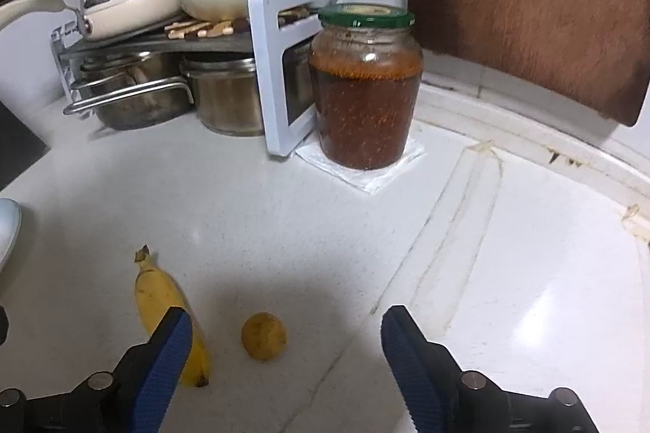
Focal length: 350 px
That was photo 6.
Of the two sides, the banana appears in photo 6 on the left.
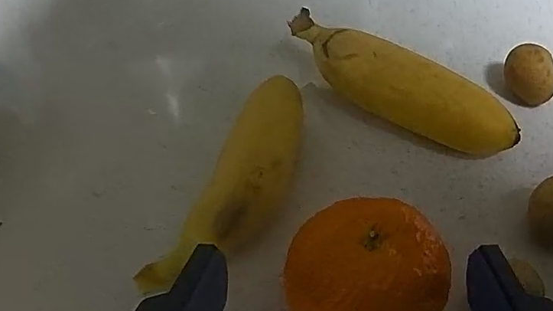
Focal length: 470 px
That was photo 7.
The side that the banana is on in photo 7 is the right.
